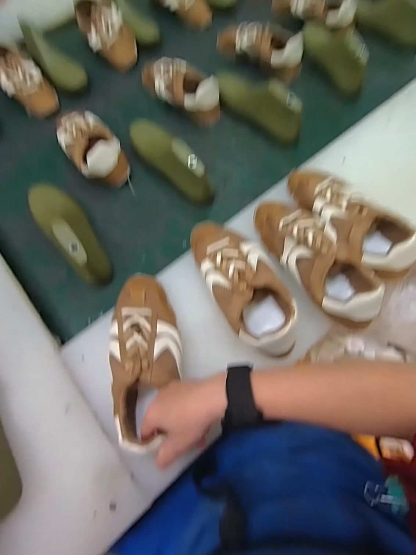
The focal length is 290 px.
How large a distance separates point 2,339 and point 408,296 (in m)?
0.85

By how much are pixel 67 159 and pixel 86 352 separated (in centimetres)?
43.7

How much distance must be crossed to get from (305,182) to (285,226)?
0.340ft

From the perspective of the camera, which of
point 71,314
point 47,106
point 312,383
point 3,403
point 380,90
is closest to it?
point 312,383

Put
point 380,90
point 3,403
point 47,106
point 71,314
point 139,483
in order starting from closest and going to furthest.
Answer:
point 139,483, point 3,403, point 71,314, point 47,106, point 380,90

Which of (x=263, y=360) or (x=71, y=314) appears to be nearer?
(x=263, y=360)

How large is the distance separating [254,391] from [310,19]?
3.142 feet

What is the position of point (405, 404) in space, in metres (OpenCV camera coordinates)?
(0.147, 0.095, 0.217)

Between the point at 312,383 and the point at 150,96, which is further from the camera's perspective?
the point at 150,96

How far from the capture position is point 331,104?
681 millimetres

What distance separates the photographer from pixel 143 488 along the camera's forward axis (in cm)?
36.8

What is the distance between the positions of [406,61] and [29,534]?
4.057ft

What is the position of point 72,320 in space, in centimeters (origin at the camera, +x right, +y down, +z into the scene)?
(-23.4, 7.5, 50.1)

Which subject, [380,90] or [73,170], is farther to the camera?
[380,90]

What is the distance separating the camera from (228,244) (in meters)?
0.45

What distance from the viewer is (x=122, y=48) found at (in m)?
0.77

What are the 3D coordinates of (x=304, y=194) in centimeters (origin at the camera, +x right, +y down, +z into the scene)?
(16.2, -14.0, 49.1)

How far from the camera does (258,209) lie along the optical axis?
1.639 feet

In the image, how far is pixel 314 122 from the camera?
2.118ft

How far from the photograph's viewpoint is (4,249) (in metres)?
0.55

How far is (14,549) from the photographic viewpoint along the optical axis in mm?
349

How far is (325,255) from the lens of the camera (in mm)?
401

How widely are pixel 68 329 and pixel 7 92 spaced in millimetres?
638
